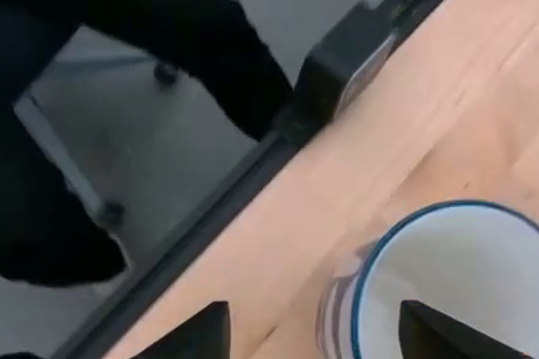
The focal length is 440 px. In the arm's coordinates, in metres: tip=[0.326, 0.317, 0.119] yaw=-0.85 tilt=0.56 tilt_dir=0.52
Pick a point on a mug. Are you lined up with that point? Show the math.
Mug: pixel (465, 258)
Going straight down, the gripper lands at: (268, 322)
Error right in the picture ≈ 0.068 m
Error up in the picture ≈ 0.024 m
Picture right, in the arm's axes = (cos(yaw), sin(yaw)) = (cos(-0.85), sin(-0.85)) = (0.660, -0.751)
Picture up, in the arm's axes = (-sin(yaw), cos(yaw)) = (0.751, 0.660)
Move = error right × picture right + error up × picture up = 0.068 × (0.660, -0.751) + 0.024 × (0.751, 0.660) = (0.063, -0.035) m
New position = tip + move = (0.326, 0.317) + (0.063, -0.035) = (0.389, 0.282) m
Length of the move = √(0.063² + (-0.035)²) = 0.072 m
Lined up (within 0.02 m)? 0.072 ≥ 0.02, so no
